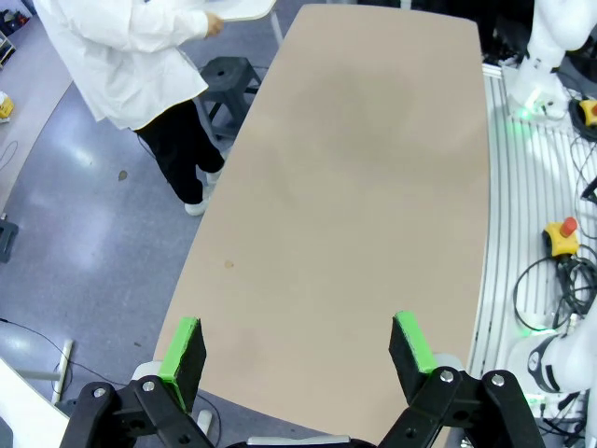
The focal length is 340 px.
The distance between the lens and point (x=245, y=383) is 0.59 metres.
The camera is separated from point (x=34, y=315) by 1.78 metres.
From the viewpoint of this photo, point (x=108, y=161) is 2.13 metres away.
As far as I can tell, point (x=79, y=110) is 2.48 metres from the camera.
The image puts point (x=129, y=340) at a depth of 1.61 metres.
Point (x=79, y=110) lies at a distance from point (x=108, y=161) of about 0.92 metres.
